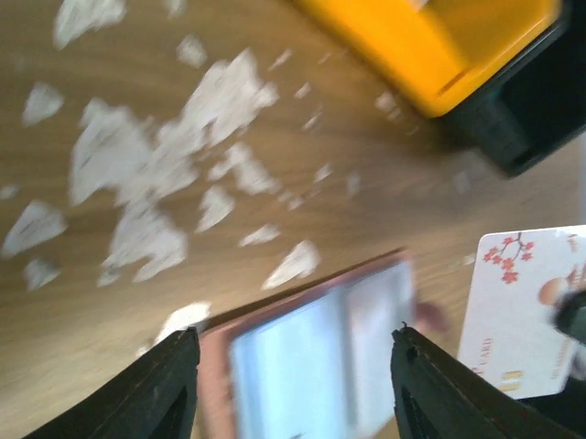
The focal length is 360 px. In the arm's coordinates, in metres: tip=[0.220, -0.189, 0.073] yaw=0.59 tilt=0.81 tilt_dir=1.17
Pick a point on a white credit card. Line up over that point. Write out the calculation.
White credit card: at (514, 347)
Spot straight below the gripper: (188, 305)
Gap right in the image ≈ 0.103 m
Gap up in the image ≈ -0.020 m
Image right, in the arm's axes = (cos(yaw), sin(yaw)) = (cos(0.59), sin(0.59)) = (0.831, 0.556)
Image up, in the arm's axes = (-sin(yaw), cos(yaw)) = (-0.556, 0.831)
Move = gap right × image right + gap up × image up = 0.103 × (0.831, 0.556) + (-0.020) × (-0.556, 0.831) = (0.097, 0.041) m
New position = tip + move = (0.220, -0.189) + (0.097, 0.041) = (0.317, -0.148) m
Length of the move = √(0.097² + 0.041²) = 0.105 m
Lined up before the move (within 0.02 m)? 0.105 ≥ 0.02, so no
